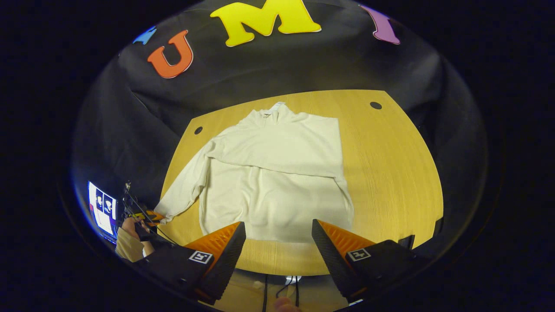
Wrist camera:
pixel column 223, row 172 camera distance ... 0.457 m.
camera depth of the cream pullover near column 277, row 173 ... 0.398 m.
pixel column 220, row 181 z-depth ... 0.440 m.
